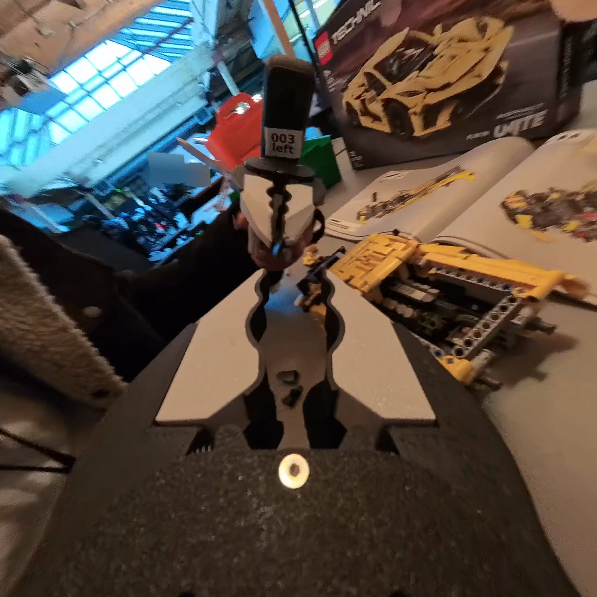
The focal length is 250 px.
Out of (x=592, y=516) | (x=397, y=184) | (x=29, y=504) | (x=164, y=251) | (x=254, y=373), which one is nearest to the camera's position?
(x=254, y=373)

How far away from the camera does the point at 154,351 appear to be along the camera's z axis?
0.333 m

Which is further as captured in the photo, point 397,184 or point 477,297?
point 397,184

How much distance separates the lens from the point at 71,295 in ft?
0.835

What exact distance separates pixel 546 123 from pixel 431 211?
0.198m

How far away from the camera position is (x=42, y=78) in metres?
3.251

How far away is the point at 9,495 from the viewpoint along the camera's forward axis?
0.178 meters

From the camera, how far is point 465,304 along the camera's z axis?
0.199 m

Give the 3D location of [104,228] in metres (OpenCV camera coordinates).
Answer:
(-2.796, -1.005, 3.606)

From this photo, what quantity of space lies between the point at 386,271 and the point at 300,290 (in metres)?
0.158

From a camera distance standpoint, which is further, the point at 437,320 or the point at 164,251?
the point at 164,251

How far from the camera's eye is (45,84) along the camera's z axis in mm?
3283

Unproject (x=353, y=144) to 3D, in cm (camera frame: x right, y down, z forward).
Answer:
(12.6, -35.4, 57.6)

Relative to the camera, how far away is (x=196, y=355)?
0.081 metres

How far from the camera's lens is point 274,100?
231 millimetres

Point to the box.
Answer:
[452, 80]

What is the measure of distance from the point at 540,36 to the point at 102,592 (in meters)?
0.503

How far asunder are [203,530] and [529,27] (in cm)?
49.4

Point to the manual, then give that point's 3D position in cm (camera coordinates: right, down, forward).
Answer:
(484, 206), at (18.2, -8.9, 24.5)
